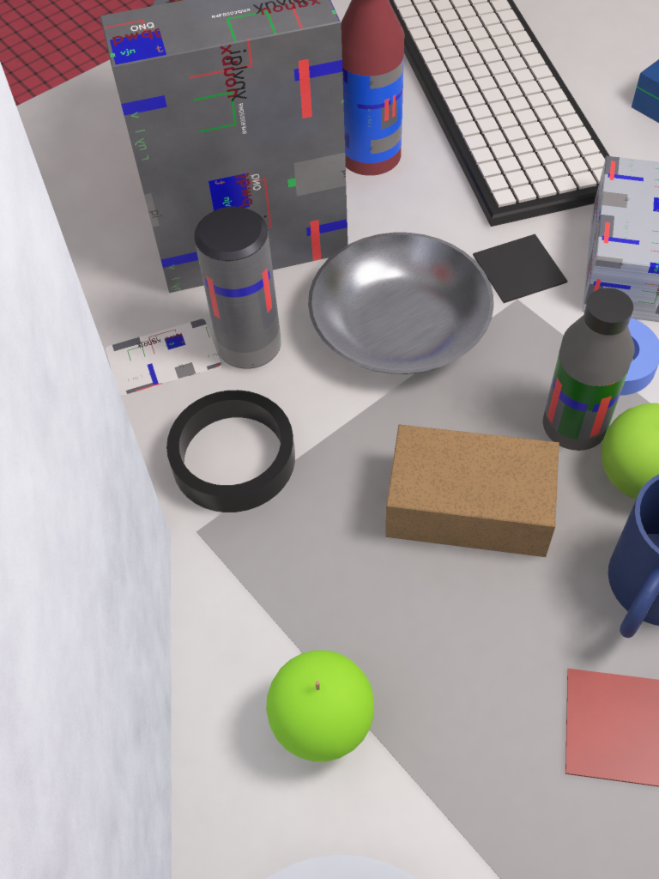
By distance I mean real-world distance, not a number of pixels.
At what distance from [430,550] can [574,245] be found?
327mm

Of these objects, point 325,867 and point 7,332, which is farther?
point 325,867

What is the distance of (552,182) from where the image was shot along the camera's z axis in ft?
2.969

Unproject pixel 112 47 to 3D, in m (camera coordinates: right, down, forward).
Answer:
(-0.148, -0.267, 0.688)

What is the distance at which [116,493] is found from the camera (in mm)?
554

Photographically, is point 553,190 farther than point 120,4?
No

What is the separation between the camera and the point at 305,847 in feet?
2.025

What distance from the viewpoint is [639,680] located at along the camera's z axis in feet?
2.176

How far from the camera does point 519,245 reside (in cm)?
88.0

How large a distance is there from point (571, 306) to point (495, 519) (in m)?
0.247

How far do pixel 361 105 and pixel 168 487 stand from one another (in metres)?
0.375

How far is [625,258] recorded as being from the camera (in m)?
0.785

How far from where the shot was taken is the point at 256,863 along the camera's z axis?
2.013 ft

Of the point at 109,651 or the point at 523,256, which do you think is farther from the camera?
the point at 523,256

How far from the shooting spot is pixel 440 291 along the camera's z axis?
848 mm

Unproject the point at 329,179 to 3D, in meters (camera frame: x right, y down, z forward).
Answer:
(0.000, -0.208, 0.810)

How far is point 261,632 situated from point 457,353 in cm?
26.7
